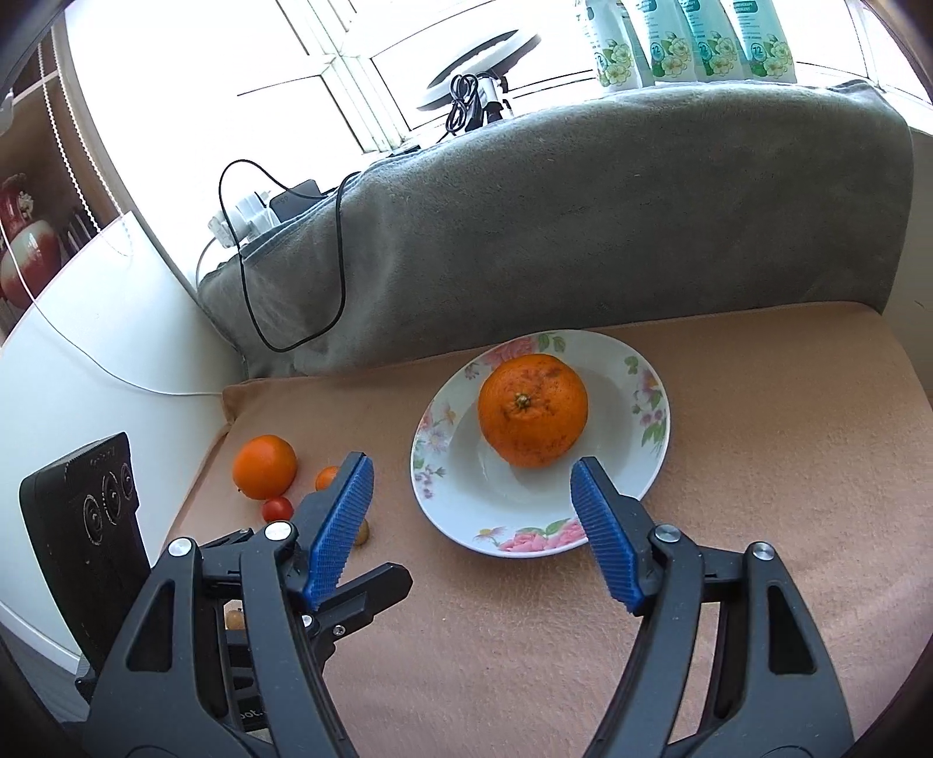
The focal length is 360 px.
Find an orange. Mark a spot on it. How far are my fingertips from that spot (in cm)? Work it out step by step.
Where the fingertips would meet: pixel (471, 467), depth ≈ 12.9 cm
Orange: pixel (532, 406), depth ≈ 21.5 cm
Ahead = object depth − fingertip depth = 21.5 − 12.9 = 8.6 cm
Right of the fingertips ≈ 3.8 cm
Down from the fingertips ≈ -1.4 cm
Total distance = √(ahead² + right² + down²) = √(8.6² + 3.8² + (-1.4)²) = 9.5 cm
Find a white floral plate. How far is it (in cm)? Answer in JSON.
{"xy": [490, 506], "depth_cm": 22.4}
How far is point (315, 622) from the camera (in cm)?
9.7
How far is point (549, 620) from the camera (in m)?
0.16
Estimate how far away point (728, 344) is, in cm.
22.3
